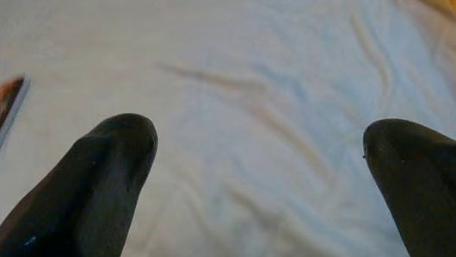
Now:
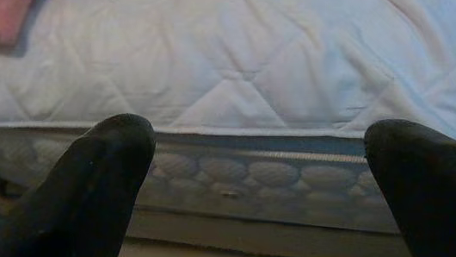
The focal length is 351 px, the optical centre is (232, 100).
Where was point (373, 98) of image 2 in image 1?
[273, 236]
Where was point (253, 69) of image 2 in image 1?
[141, 239]
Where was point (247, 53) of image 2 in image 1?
hidden
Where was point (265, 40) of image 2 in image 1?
[147, 199]
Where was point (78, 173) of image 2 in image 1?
on the gripper
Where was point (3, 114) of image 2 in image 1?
out of view
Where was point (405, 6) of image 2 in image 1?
[274, 121]
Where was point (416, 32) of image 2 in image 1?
[292, 147]
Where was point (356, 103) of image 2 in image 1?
[258, 245]
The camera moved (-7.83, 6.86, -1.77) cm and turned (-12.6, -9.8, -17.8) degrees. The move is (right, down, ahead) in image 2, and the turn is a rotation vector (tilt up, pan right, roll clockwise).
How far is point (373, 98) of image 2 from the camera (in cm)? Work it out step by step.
In image 1: (273, 236)
Lens distortion: small
Without the rotation = (273, 236) rotated by (12.6, 9.8, 17.8) degrees = (299, 171)
Parallax in x = 299 - 373 = -74 px
Pixels from centre = 299 - 232 = 67 px
Depth = (focal length * move right - pixels from centre * move ahead) / parallax = (351 * (-7.83) - 67 * (-1.77)) / (-74) = (-2748.33 - (-118.59)) / (-74) = -2629.74 / (-74) = 35.5 cm
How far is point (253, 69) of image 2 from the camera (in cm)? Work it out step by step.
In image 1: (141, 239)
Lens distortion: small
Without the rotation = (141, 239) rotated by (12.6, 9.8, 17.8) degrees = (182, 131)
Parallax in x = 182 - 253 = -71 px
Pixels from centre = 182 - 232 = -50 px
Depth = (focal length * move right - pixels from centre * move ahead) / parallax = (351 * (-7.83) - (-50) * (-1.77)) / (-71) = (-2748.33 - 88.5) / (-71) = -2836.83 / (-71) = 40.0 cm
